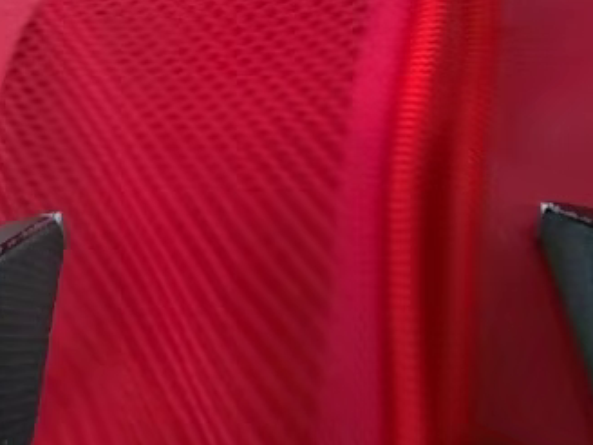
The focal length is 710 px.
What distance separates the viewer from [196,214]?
0.368ft

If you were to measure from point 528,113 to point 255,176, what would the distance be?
0.137 ft

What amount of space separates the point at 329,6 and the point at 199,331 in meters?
0.057

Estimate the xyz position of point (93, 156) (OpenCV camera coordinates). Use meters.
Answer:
(-0.037, -0.012, 0.126)

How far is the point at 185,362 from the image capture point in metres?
0.105

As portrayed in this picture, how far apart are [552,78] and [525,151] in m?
0.013

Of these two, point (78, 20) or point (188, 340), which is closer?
point (188, 340)

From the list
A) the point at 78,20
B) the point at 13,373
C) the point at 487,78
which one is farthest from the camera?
the point at 78,20

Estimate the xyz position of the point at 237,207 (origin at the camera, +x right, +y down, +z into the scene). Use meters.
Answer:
(-0.009, -0.002, 0.109)

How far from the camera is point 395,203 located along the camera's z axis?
0.324 ft

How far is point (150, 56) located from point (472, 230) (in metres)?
0.067

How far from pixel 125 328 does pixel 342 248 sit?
3.7 cm

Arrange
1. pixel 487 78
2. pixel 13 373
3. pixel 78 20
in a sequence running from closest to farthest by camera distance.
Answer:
pixel 13 373, pixel 487 78, pixel 78 20

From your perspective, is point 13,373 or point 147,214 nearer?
point 13,373

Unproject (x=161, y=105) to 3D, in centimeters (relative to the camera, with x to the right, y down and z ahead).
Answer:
(-2.4, -2.1, 12.3)

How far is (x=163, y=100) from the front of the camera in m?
0.123

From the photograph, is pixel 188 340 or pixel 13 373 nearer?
pixel 13 373

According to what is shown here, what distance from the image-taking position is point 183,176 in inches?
4.55

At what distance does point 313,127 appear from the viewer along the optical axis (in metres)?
0.108

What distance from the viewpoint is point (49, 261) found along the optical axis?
9.4 cm

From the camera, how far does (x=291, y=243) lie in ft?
0.342

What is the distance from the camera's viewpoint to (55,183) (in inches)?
5.07
